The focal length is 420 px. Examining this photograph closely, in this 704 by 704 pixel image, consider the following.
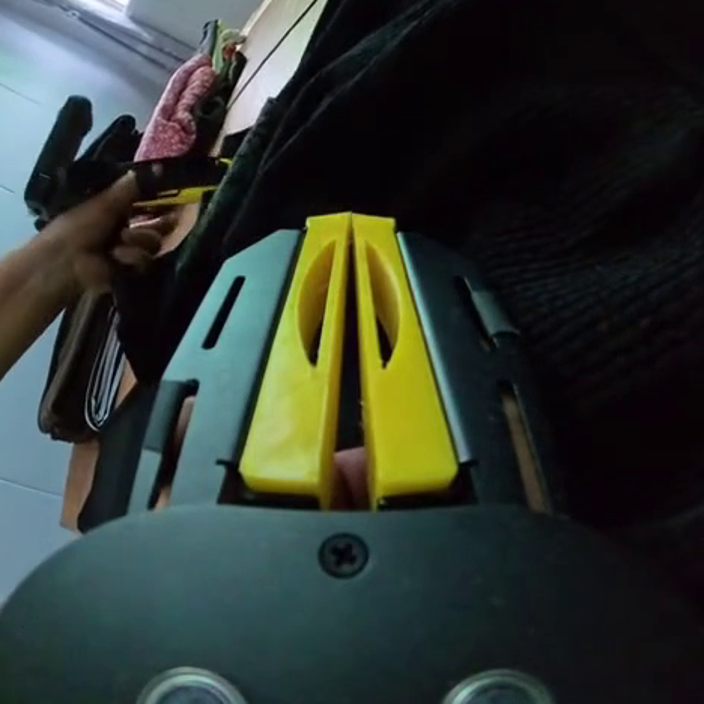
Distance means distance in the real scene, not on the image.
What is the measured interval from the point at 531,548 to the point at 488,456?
19 millimetres

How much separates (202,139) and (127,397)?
56.1 centimetres

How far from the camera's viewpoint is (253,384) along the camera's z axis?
7.7 cm

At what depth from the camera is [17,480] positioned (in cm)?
139.5

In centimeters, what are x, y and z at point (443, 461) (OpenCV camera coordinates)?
(1.5, 1.8, 6.9)

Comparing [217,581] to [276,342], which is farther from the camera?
[276,342]

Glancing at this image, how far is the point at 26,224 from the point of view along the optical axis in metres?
1.61

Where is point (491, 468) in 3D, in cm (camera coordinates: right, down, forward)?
(2.2, 2.0, 6.7)

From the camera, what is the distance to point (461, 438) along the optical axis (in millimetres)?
71

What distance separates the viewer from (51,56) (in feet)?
5.78

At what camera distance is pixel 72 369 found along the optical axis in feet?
2.51

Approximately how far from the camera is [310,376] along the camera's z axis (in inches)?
3.13

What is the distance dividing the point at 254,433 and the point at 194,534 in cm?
2.1

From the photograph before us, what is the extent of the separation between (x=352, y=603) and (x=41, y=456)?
196.1 centimetres

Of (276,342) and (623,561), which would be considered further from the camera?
(276,342)

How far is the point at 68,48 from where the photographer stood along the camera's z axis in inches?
72.31

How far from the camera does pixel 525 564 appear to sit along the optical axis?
5.1 cm

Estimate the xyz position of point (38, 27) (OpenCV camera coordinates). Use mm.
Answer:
(-2062, -1889, 1699)
